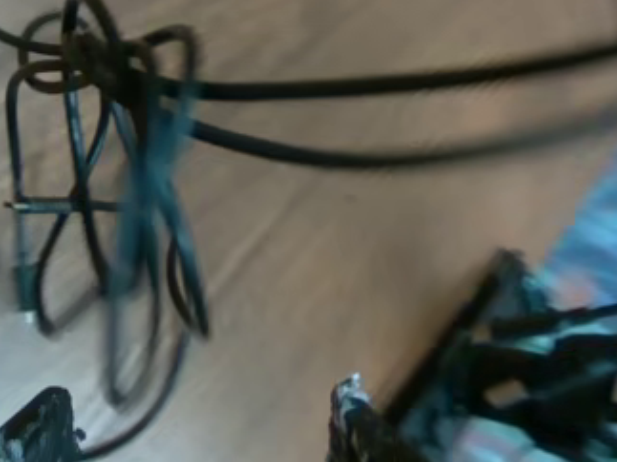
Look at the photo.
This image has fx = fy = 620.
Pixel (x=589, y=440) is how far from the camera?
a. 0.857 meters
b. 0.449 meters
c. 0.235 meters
b. 0.449 meters

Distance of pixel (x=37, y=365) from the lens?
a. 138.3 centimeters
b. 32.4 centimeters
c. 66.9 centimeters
b. 32.4 centimeters

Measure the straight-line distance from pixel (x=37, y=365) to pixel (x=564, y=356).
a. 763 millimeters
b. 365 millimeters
b. 365 millimeters

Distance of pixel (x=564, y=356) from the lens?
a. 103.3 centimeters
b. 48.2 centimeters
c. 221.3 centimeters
b. 48.2 centimeters

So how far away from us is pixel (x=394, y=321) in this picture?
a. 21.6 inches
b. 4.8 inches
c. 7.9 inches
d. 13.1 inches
a. 21.6 inches

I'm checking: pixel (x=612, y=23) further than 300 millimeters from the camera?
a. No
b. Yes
b. Yes

